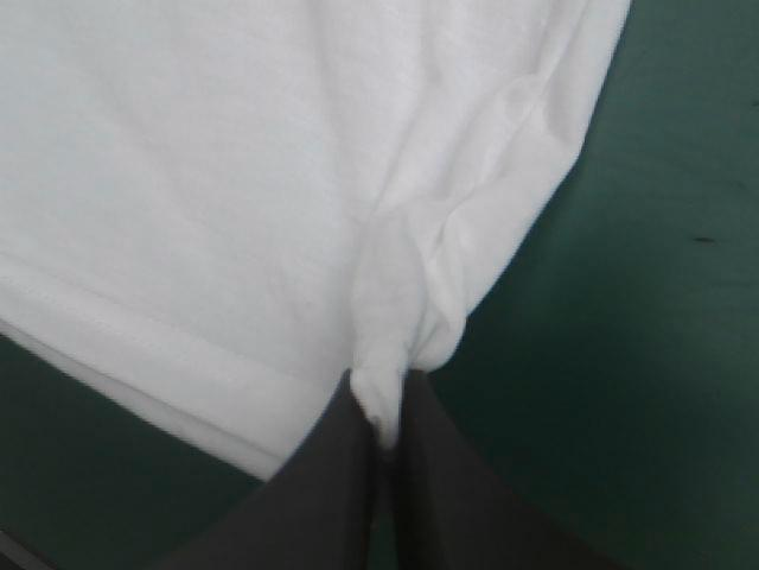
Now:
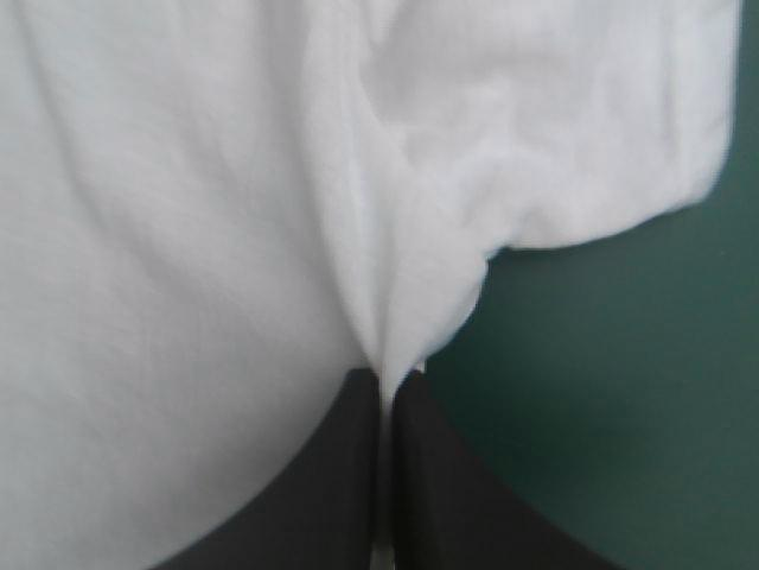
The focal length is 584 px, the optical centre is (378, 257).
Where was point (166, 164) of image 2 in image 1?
out of view
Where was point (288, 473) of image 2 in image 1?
on the gripper
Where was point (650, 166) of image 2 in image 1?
out of view
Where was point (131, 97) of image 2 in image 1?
out of view
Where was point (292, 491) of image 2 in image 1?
on the gripper
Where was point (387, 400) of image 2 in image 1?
on the gripper
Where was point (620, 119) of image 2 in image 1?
out of view
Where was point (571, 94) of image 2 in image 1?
out of view
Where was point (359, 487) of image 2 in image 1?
on the gripper
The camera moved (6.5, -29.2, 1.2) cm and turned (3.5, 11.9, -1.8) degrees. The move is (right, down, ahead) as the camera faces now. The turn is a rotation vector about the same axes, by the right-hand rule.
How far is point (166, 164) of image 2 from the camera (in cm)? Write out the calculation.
Match in image 1: out of view, so can't triangulate
Estimated depth ≈ 15.0 cm
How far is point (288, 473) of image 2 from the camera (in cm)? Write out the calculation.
Match in image 1: it moves with the camera, so can't triangulate
Estimated depth ≈ 8.1 cm
